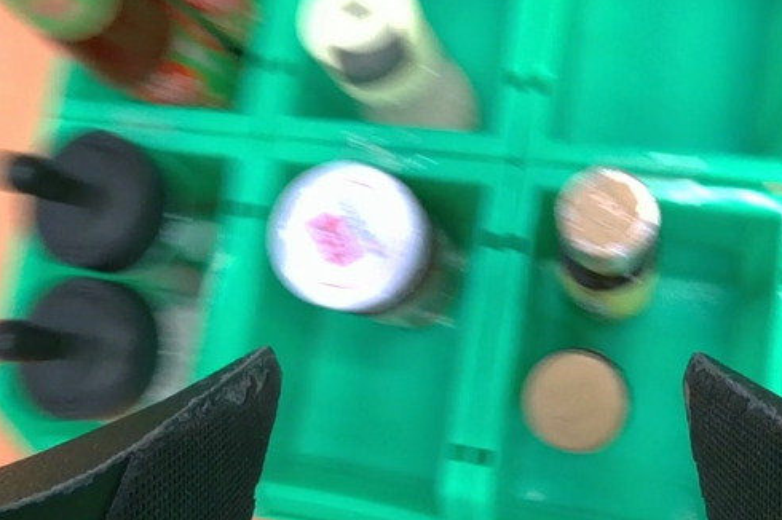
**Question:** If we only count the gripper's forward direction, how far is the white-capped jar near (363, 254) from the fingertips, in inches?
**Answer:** The white-capped jar near (363, 254): 4.2 inches.

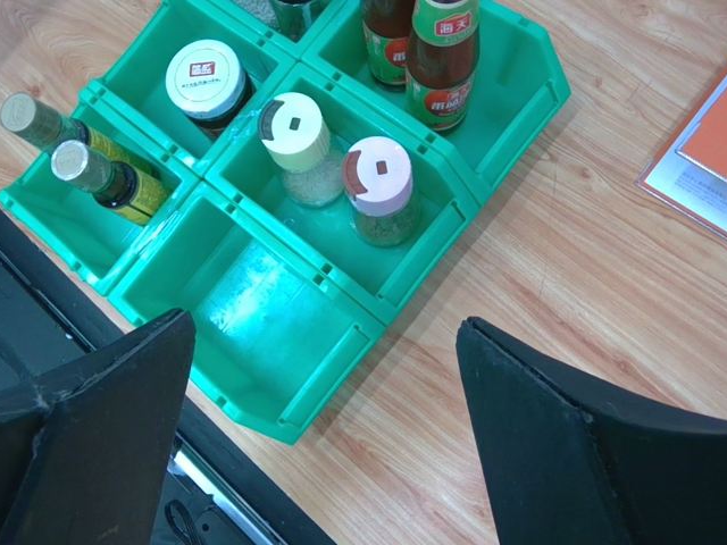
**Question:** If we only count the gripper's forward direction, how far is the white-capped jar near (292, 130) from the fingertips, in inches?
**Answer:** The white-capped jar near (292, 130): 8.3 inches.

